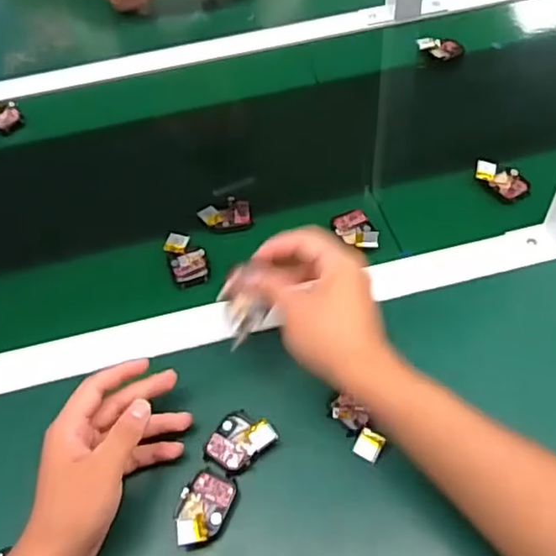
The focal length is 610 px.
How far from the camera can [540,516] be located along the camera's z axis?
1.204ft

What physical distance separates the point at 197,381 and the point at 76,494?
0.135 m

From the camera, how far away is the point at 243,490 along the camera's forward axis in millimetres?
462

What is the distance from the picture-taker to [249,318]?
0.480 metres

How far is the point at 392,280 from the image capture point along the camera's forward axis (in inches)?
22.30

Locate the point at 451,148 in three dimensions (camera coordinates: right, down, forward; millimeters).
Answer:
(248, -186, 874)

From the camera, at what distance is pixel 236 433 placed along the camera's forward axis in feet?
1.574

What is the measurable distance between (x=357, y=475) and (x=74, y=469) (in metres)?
0.202

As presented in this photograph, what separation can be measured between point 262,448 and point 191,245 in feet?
0.730

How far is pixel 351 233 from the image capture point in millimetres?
601

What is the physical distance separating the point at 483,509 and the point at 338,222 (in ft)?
0.997

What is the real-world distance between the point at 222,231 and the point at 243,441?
0.743ft

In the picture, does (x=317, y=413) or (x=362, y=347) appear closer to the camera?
(x=362, y=347)

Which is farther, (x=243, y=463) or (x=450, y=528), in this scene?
(x=243, y=463)

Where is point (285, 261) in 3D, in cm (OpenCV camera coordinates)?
(0.6, -1.3, 46.2)

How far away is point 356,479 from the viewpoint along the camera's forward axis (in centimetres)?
45.9

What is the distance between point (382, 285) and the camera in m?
0.564

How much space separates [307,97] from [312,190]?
20.5 cm

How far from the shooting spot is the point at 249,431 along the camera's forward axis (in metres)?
0.480

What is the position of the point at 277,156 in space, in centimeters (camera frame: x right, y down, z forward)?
(-0.1, -26.4, 132.4)

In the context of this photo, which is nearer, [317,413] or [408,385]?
[408,385]
